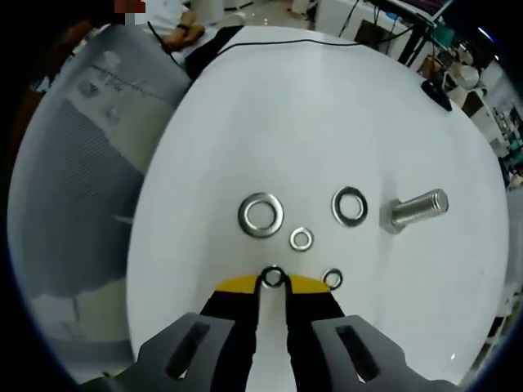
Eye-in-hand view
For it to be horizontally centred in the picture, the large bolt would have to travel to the left.
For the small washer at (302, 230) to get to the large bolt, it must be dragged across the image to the right.
